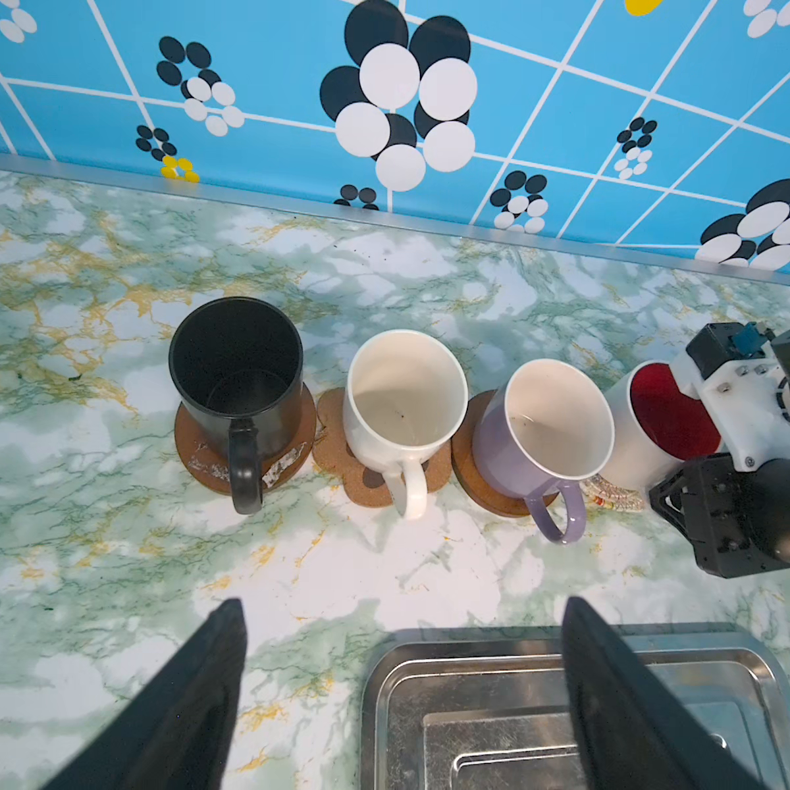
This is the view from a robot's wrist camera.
I need the approach-axis distance from the fingertips to the lavender mug seen at [547, 426]. Answer in m. Just the number.

0.261

For alignment with the lavender mug seen at [547, 426], is a rightward move of the end effector required? Return a boolean.

true

